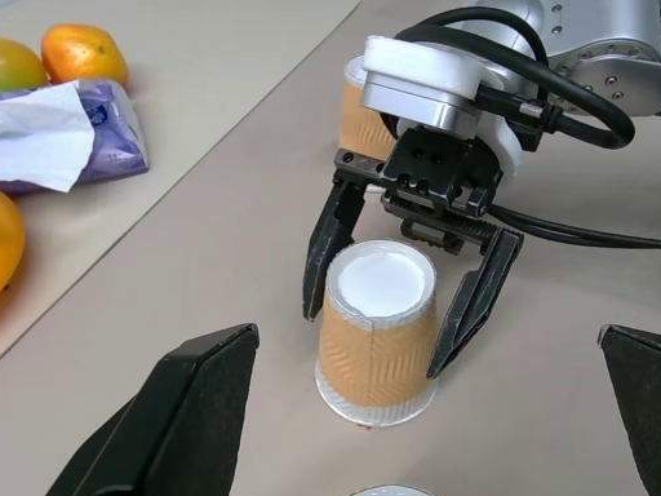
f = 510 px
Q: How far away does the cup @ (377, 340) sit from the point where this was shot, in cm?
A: I'd estimate 23.5 centimetres.
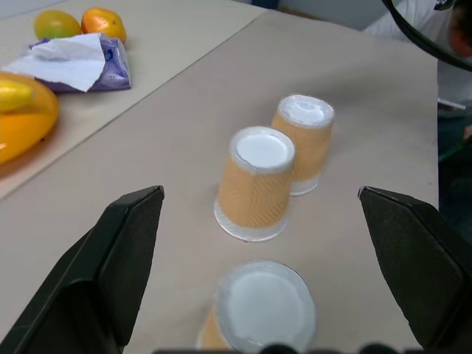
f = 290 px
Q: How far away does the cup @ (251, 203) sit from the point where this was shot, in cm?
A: I'd estimate 23.6 centimetres.
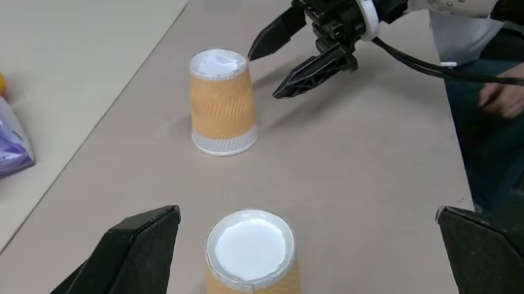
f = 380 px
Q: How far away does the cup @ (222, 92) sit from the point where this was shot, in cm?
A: I'd estimate 34.8 centimetres.
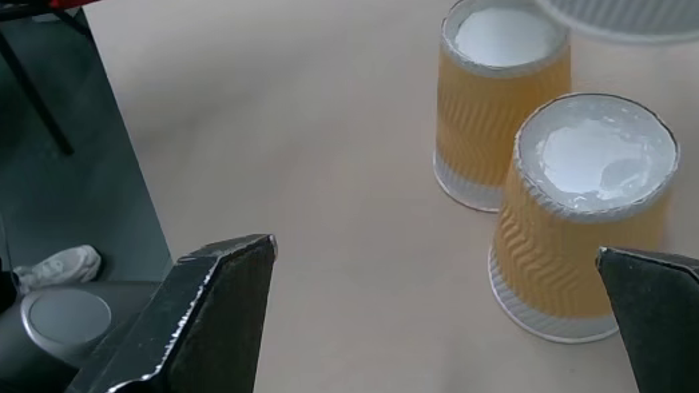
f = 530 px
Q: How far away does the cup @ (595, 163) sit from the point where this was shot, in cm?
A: I'd estimate 17.0 centimetres.
